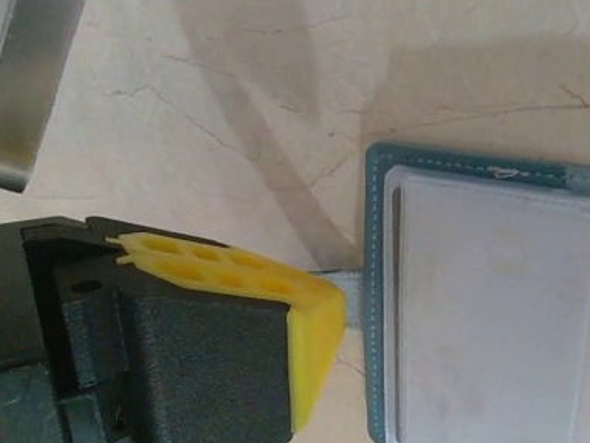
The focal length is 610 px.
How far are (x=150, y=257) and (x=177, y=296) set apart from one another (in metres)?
0.023

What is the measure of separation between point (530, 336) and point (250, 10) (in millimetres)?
131

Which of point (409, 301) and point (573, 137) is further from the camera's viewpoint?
point (409, 301)

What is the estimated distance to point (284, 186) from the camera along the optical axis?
209mm

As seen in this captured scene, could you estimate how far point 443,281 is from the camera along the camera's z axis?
157 millimetres

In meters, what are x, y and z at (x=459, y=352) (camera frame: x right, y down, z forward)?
(0.044, 0.035, 0.159)

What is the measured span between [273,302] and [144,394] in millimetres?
34

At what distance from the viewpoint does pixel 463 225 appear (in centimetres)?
15.0

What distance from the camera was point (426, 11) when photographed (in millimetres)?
157

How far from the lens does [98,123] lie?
0.279m

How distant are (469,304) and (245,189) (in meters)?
0.099

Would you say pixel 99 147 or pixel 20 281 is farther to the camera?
pixel 99 147

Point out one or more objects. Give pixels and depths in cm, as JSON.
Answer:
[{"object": "credit cards", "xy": [491, 339], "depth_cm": 15.1}]

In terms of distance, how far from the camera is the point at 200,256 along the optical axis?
6.52 inches

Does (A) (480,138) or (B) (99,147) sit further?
(B) (99,147)

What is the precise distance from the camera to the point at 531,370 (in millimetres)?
145

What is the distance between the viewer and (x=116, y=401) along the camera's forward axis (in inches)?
5.11

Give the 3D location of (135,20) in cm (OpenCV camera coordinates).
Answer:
(-5.9, -7.5, 24.2)
